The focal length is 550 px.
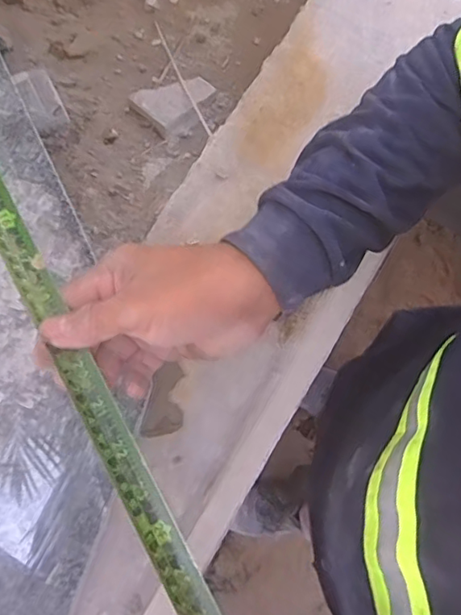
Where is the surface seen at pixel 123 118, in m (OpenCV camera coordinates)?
(-0.108, -0.194, 0.561)

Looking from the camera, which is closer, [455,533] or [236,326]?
[455,533]

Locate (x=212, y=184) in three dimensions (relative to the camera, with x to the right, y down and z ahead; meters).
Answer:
(-0.015, -0.108, 0.475)

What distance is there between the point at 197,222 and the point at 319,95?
161 millimetres

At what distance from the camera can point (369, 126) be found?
0.331 m

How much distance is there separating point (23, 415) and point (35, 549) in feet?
0.300

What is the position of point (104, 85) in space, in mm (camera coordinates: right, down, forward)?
(-134, -239, 587)

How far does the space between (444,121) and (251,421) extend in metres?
0.257

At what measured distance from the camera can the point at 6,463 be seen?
0.418m

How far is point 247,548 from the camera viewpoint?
1.363m

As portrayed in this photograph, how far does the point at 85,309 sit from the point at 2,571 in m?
0.216

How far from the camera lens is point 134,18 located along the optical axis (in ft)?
1.993

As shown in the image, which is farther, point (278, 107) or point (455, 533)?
point (278, 107)

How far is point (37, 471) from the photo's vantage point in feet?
1.363

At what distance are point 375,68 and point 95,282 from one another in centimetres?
33.8

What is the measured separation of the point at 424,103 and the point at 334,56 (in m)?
0.199

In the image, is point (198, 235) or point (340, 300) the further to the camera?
point (198, 235)

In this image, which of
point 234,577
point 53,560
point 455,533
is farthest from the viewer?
point 234,577

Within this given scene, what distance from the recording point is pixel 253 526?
1344 millimetres

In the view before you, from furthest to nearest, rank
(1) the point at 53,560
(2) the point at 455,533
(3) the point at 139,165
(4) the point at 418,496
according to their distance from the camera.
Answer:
(3) the point at 139,165 → (1) the point at 53,560 → (4) the point at 418,496 → (2) the point at 455,533

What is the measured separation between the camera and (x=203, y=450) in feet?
1.439

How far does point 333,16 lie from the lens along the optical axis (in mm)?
501

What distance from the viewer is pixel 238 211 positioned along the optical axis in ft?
1.539
